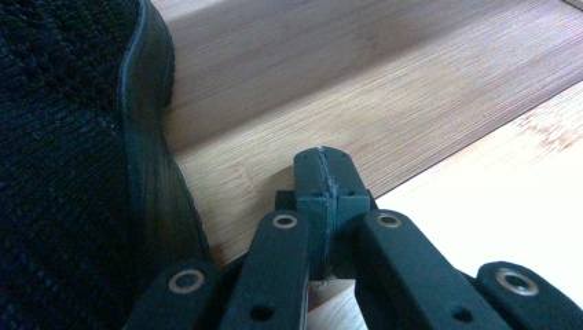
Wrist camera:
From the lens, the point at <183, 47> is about 164 millimetres away.
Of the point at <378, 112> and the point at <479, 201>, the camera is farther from the point at <378, 112>.
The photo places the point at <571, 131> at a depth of 123 millimetres.
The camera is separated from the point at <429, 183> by 116 millimetres.
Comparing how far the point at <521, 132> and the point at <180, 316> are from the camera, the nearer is the point at <180, 316>.
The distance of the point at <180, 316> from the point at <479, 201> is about 110 millimetres.
